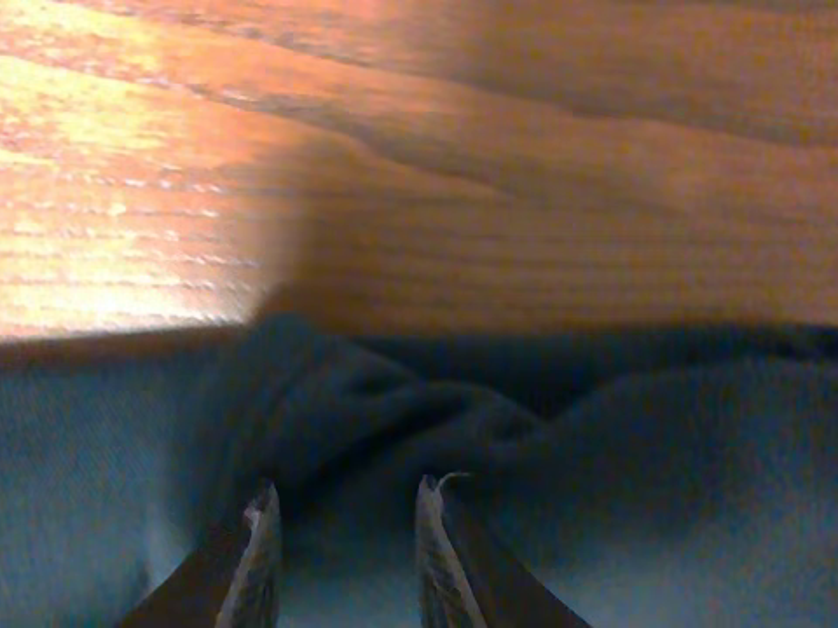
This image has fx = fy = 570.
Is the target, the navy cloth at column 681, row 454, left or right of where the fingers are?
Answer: Right
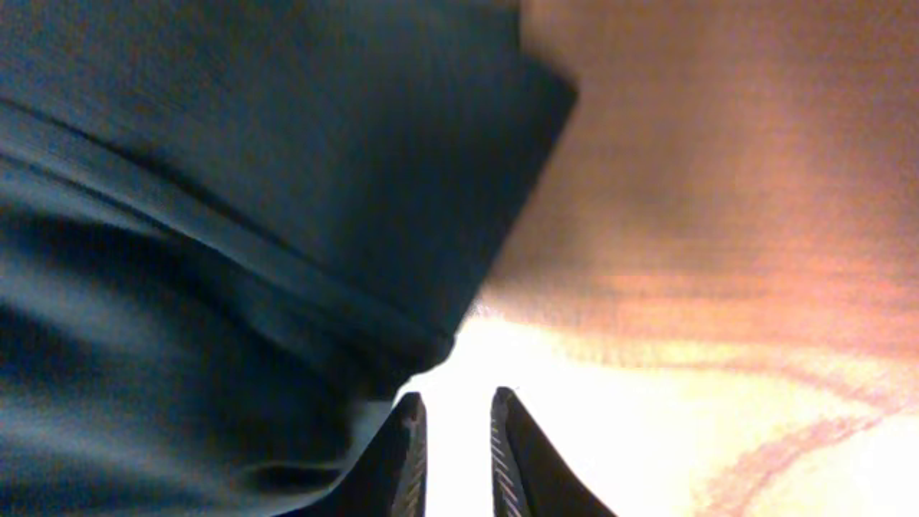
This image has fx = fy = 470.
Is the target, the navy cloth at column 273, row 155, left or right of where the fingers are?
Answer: Left
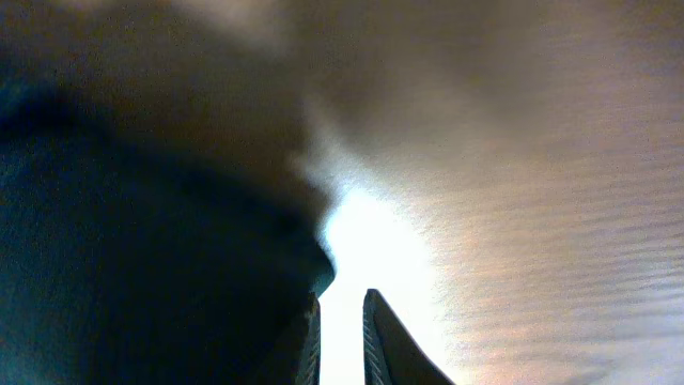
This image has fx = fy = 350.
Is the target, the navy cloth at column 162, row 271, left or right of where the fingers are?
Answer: Left
